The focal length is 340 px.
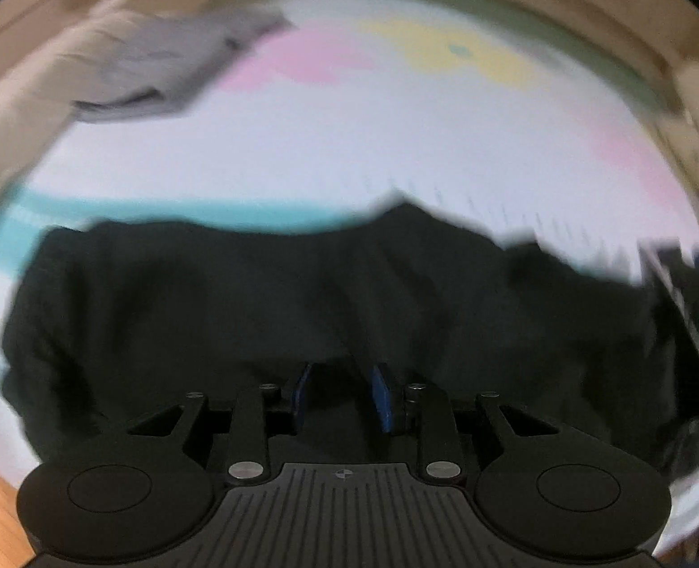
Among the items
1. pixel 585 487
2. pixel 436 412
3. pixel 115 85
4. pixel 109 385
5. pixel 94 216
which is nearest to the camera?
pixel 585 487

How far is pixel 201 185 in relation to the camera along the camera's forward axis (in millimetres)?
272

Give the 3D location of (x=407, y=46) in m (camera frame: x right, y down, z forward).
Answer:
(0.093, -0.388, 0.439)

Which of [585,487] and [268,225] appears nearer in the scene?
[585,487]

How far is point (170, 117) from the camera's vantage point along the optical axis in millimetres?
315

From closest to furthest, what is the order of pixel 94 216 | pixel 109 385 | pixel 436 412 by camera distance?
pixel 436 412, pixel 109 385, pixel 94 216

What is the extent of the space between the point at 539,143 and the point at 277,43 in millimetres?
407

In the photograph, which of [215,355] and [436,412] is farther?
[215,355]

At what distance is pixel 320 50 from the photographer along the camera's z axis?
0.40 m

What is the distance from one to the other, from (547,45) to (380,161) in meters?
0.81

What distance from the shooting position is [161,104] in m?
0.31

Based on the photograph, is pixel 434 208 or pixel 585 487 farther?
pixel 434 208

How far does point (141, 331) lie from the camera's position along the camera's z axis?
163 millimetres

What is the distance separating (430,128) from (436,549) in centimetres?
37.4

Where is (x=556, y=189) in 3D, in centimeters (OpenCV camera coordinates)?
(23.9, -11.3, 32.3)

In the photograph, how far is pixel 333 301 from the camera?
167 mm

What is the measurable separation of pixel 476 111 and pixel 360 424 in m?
0.40

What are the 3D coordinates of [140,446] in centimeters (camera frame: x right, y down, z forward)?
(-5.0, 3.8, 6.1)

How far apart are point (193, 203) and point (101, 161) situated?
0.16 meters

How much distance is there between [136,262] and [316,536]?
0.607ft

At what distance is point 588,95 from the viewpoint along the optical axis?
50.0 cm

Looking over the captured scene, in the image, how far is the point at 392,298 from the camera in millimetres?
164

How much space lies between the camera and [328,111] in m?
0.33
